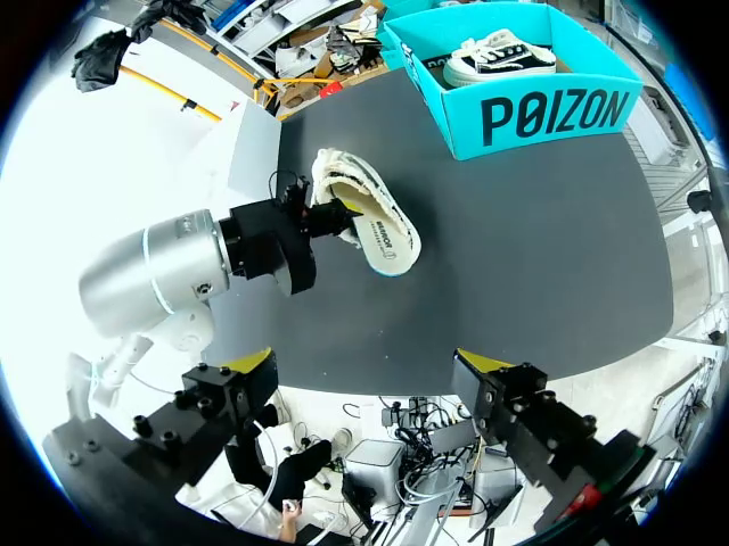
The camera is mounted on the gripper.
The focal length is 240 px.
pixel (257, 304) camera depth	49 centimeters.
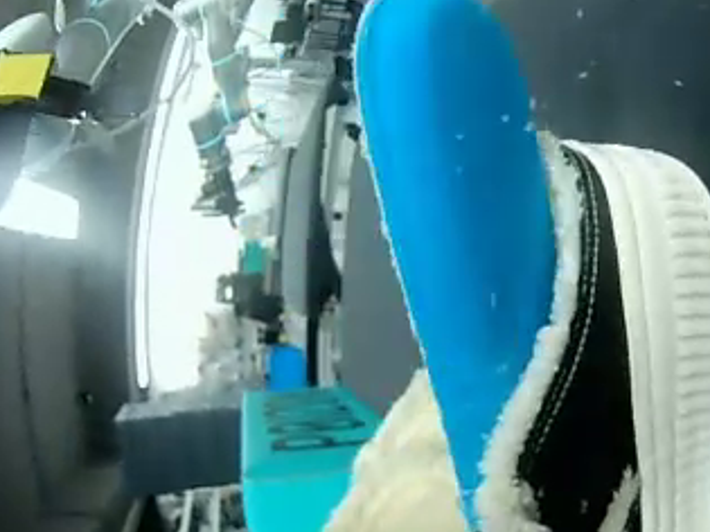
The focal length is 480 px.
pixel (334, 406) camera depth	57 centimeters.
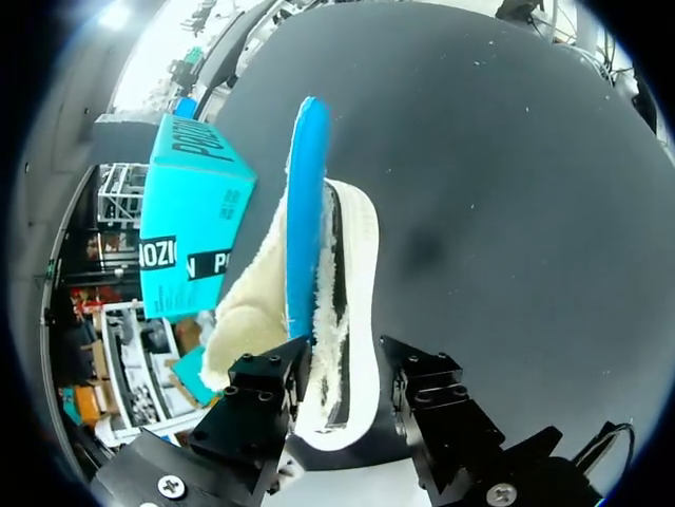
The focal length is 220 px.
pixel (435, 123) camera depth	14 centimeters.
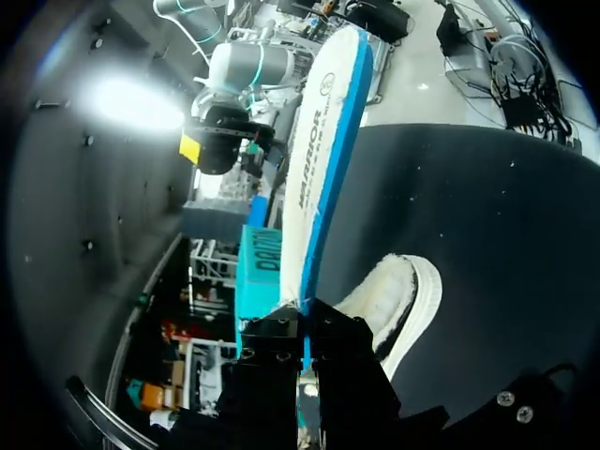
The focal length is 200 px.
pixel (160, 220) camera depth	418 centimeters.
